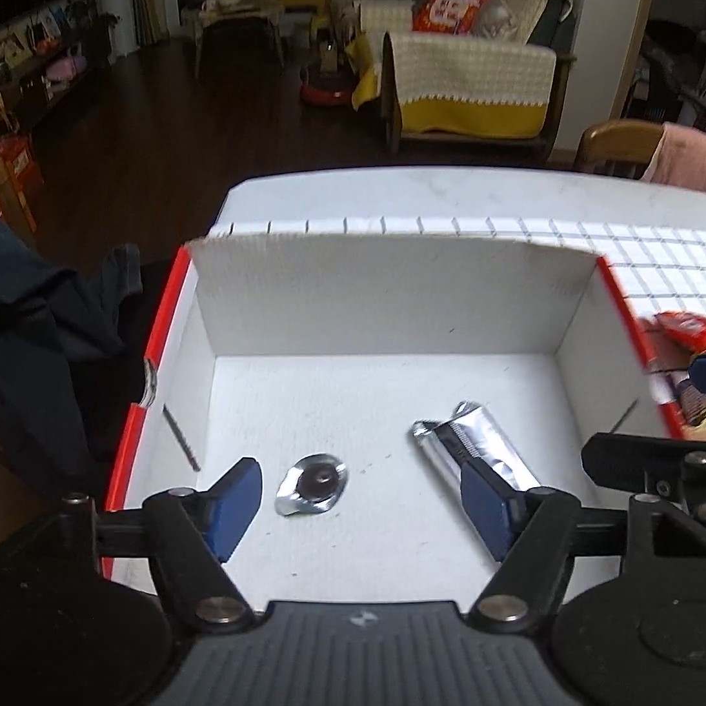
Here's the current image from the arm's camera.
1. Do you see a small round silver foil snack anywhere?
Yes.
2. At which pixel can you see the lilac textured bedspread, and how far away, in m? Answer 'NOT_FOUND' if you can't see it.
NOT_FOUND
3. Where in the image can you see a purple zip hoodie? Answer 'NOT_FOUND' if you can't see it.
NOT_FOUND
